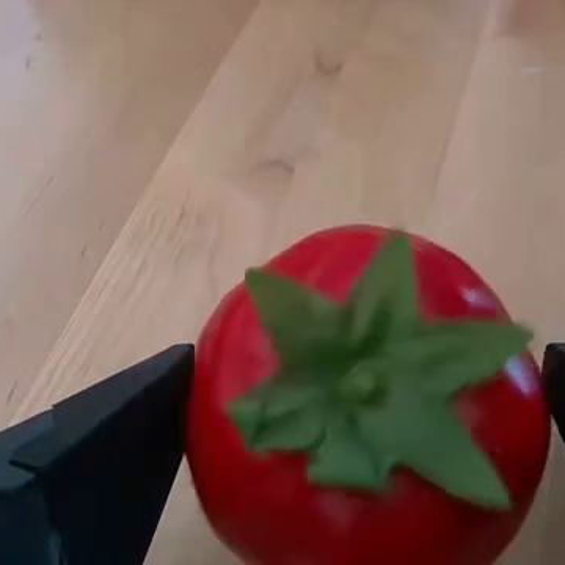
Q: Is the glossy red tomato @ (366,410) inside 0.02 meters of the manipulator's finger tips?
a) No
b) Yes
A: a
